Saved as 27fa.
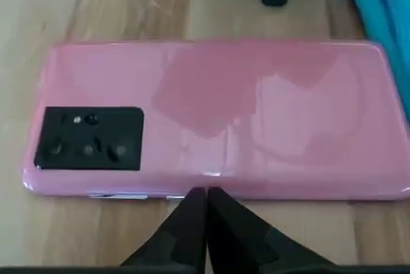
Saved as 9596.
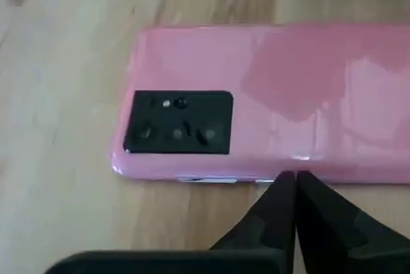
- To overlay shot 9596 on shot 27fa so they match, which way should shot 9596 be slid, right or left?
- left
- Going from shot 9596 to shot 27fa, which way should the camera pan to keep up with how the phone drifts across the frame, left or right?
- left
